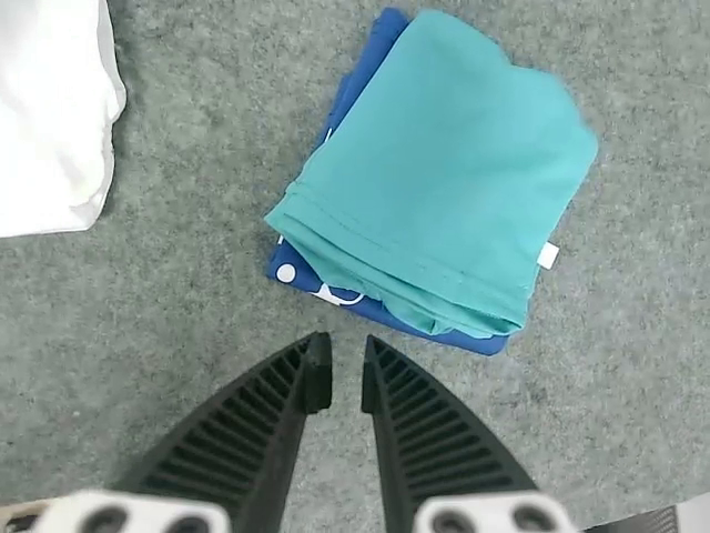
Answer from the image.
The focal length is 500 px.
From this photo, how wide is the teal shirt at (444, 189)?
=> About 0.140 meters.
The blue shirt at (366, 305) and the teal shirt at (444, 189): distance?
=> About 0.078 meters.
